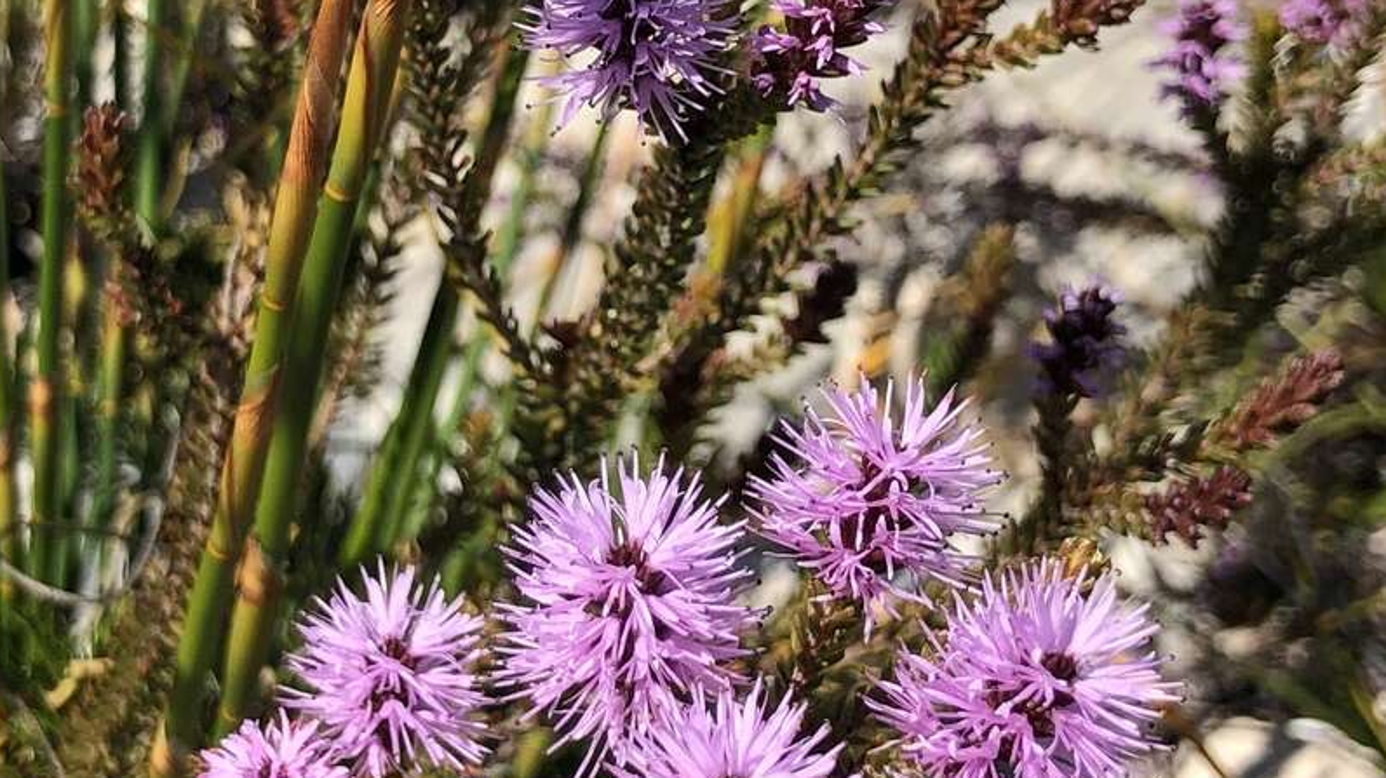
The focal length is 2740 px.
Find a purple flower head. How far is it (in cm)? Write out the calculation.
Position in the image: (620, 599)
Edge pixels: (570, 738), (671, 469)
Size in pixels = √((671 − 570)² + (738 − 469)²) = 287 px
Real size ≈ 2.4 cm
Distance = focal length × real size / size in pixels = 2740 × 2.4 / 287 = 22.9 cm
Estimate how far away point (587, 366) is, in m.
0.270
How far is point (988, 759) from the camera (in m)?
0.224
